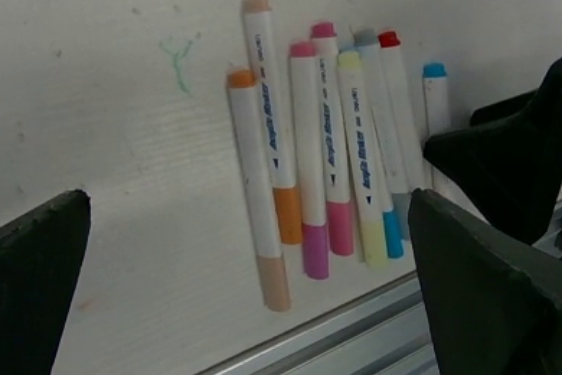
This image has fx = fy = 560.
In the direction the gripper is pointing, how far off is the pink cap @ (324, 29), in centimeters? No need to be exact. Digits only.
14

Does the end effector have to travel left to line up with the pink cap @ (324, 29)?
No.

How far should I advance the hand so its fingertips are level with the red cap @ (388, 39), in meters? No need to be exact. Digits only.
0.14

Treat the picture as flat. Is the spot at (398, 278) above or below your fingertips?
Below.

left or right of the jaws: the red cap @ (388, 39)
right

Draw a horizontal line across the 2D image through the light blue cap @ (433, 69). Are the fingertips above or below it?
Below.

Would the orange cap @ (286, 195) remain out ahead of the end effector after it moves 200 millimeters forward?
No.

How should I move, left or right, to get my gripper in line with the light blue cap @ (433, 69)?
right

